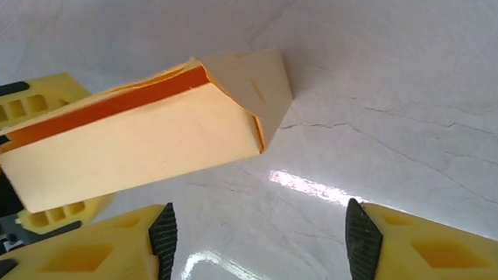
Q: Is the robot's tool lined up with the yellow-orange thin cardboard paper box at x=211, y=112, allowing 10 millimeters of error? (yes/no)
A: No.
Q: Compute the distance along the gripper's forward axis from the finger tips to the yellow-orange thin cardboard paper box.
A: Approximately 65 millimeters.
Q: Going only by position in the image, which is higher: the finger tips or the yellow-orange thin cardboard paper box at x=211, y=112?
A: The yellow-orange thin cardboard paper box at x=211, y=112.
